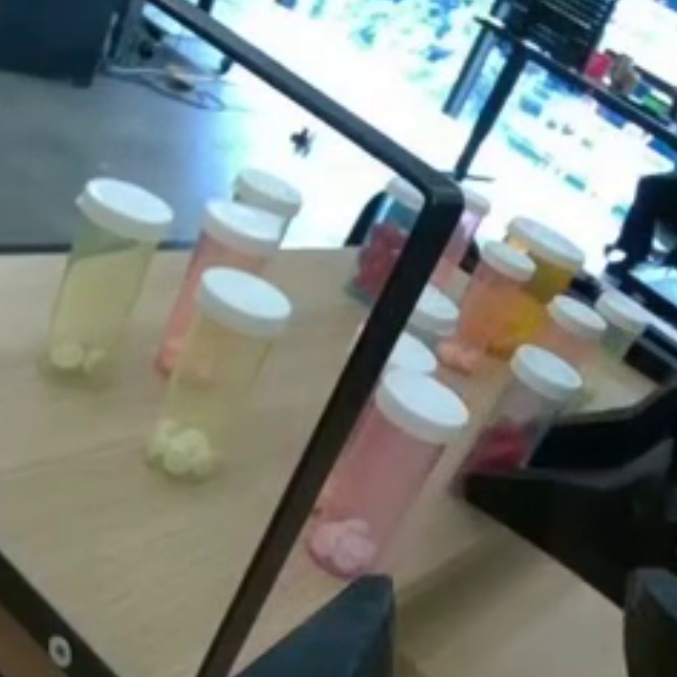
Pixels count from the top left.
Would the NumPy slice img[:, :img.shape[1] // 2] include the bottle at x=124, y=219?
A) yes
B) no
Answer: A
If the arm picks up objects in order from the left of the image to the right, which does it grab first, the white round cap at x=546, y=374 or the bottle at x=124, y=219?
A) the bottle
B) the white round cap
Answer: A
